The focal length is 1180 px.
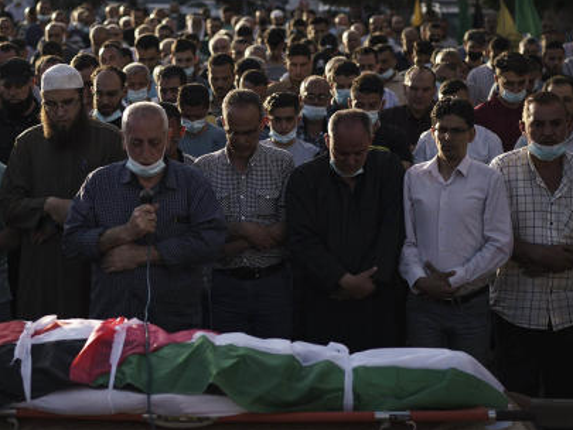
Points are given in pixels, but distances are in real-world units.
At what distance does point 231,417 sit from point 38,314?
2625mm

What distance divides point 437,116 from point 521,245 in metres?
0.78

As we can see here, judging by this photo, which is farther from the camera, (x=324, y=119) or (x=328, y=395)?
(x=324, y=119)

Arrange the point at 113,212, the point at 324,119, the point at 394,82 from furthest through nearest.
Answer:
the point at 394,82
the point at 324,119
the point at 113,212

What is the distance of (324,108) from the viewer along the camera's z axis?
8222mm

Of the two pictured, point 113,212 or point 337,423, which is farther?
point 113,212

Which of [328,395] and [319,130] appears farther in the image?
[319,130]

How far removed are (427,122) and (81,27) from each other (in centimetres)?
1164

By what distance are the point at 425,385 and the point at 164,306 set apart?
1832 millimetres

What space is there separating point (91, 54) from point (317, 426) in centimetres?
709

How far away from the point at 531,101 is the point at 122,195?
7.22 feet

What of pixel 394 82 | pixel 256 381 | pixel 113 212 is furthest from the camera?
pixel 394 82

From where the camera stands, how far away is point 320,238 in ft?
20.3

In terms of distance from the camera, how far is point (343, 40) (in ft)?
56.9

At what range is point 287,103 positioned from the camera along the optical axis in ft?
23.3

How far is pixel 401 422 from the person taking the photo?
162 inches

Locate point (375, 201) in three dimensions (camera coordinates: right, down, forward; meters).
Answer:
(0.46, -0.07, 6.23)

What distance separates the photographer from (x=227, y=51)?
1196 centimetres

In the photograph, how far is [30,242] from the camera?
629 cm

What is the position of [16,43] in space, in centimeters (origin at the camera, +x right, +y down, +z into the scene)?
(-269, -171, 1152)

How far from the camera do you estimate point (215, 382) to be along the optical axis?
4.02m

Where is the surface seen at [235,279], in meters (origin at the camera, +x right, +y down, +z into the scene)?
(-0.28, 0.35, 6.39)

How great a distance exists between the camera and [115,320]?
4.36 meters
